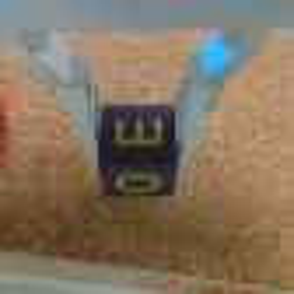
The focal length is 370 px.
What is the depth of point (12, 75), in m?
0.26
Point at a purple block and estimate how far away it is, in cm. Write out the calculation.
Pixel: (138, 148)
Endpoints: (99, 150), (176, 150)
Size in pixels = 176 − 99 = 77 px
True size ≈ 3.8 cm
Depth = focal length × true size ÷ size in pixels = 370 × 3.8 ÷ 77 = 18.3 cm
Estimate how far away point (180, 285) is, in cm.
21.9
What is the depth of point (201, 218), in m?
0.23
